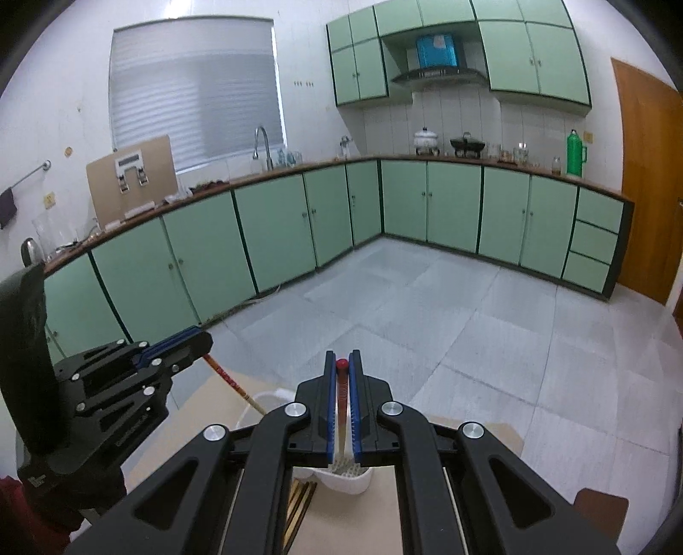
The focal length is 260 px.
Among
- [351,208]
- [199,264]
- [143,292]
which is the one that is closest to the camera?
[143,292]

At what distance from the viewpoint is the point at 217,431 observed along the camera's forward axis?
2.52 inches

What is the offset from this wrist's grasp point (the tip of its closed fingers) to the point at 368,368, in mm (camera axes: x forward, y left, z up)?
(984, -116, -305)

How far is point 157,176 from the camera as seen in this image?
44.22 inches

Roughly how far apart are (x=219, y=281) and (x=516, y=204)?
202.2 centimetres

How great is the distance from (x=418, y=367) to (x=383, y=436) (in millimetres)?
1099

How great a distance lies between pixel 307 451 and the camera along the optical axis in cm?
6.5

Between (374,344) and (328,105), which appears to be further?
(328,105)

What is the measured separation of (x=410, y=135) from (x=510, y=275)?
169.8 centimetres

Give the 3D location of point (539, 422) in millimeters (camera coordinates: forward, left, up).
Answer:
(702, -771, -513)

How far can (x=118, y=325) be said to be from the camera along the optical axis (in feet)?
3.322

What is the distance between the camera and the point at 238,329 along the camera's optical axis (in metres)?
1.435

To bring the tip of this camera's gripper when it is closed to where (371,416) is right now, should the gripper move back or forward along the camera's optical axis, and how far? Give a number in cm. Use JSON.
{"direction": "back", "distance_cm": 5.0}

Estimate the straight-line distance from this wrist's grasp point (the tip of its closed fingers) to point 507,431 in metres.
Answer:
0.377

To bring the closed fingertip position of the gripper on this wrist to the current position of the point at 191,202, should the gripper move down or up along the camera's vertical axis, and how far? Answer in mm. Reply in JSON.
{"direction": "up", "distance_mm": 498}

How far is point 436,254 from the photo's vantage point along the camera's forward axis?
2064 mm

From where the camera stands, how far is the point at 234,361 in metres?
1.208

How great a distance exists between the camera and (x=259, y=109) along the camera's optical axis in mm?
1708

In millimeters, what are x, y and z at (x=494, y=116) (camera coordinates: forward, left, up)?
(1625, -1335, 1517)

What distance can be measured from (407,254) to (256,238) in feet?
3.998

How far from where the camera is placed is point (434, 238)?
2117mm

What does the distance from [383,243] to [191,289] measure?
1.667m

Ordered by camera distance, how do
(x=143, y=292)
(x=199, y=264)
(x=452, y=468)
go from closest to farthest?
(x=452, y=468), (x=143, y=292), (x=199, y=264)

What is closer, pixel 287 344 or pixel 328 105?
pixel 287 344

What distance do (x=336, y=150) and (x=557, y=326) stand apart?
2450mm

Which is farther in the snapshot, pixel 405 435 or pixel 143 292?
pixel 143 292

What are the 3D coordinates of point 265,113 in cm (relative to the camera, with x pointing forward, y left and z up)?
(175.8, 63.0, 146.9)
